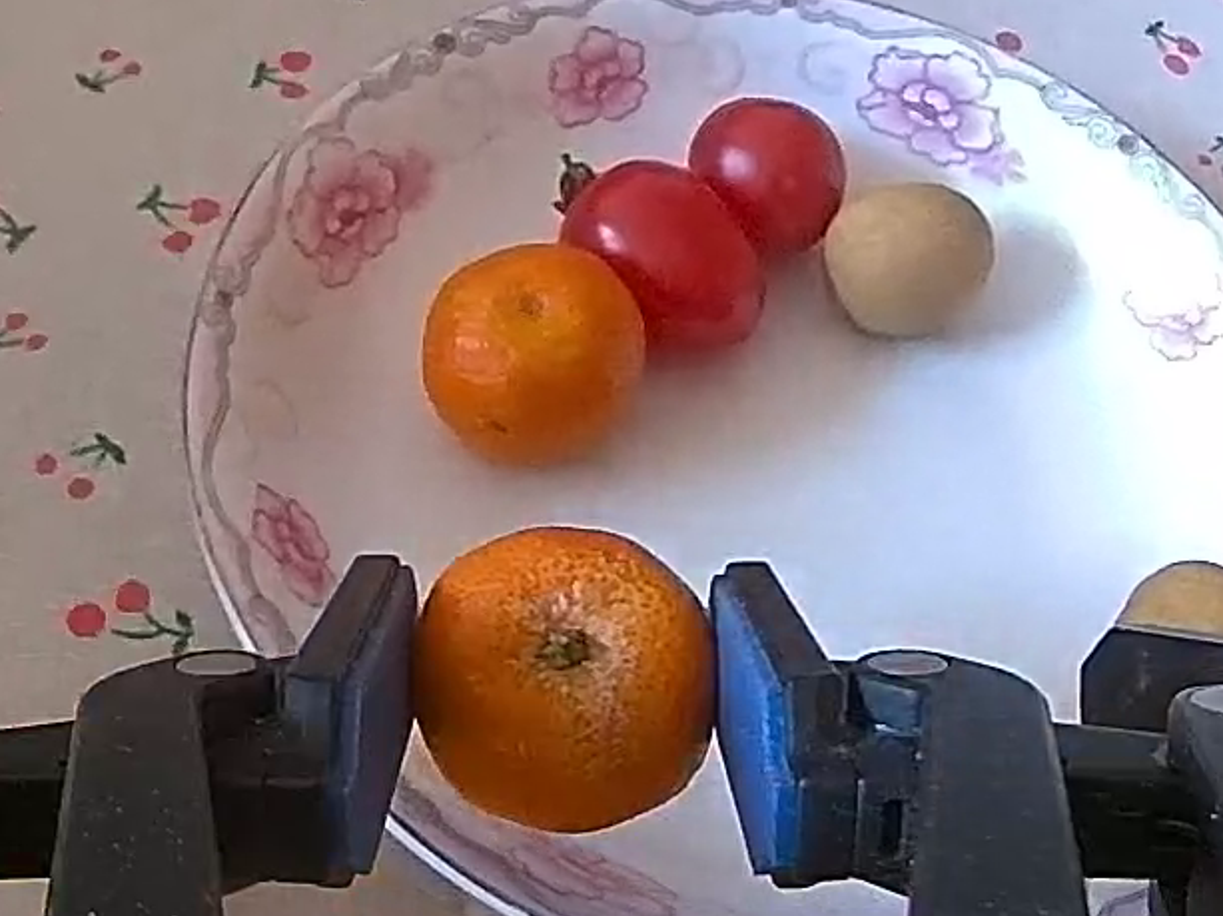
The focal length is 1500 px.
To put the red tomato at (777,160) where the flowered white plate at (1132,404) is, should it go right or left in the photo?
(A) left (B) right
B
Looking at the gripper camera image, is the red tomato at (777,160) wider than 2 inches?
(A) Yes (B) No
B
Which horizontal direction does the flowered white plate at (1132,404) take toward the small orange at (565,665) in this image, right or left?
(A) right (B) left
B
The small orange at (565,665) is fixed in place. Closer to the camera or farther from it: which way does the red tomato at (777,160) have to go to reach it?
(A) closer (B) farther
A
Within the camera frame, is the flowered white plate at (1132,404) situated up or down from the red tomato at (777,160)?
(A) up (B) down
B
